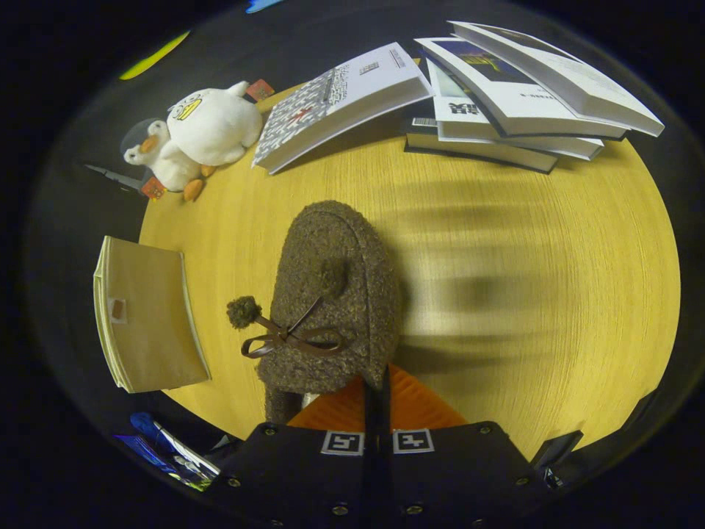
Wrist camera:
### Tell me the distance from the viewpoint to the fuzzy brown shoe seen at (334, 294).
5.3 inches

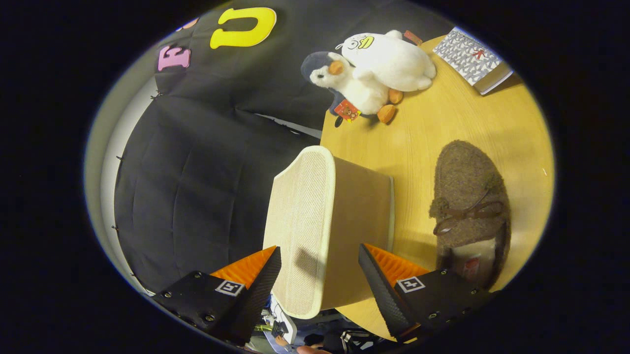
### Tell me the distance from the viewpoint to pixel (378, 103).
11.7 inches

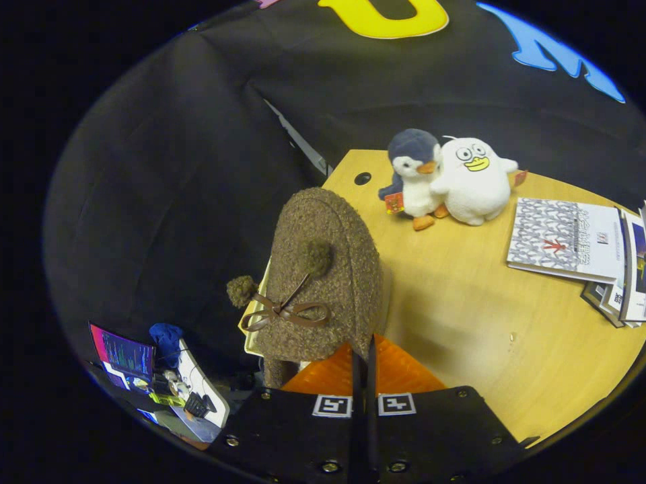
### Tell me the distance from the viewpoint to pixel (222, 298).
38.8 inches

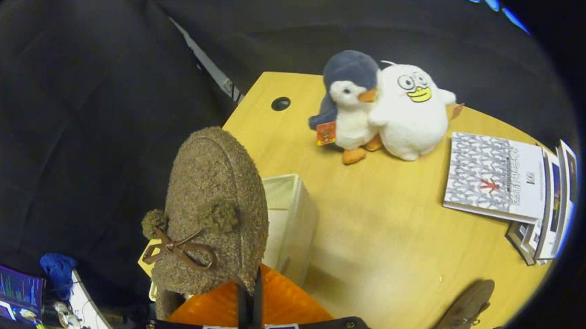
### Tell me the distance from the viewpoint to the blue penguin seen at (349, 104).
13.9 inches

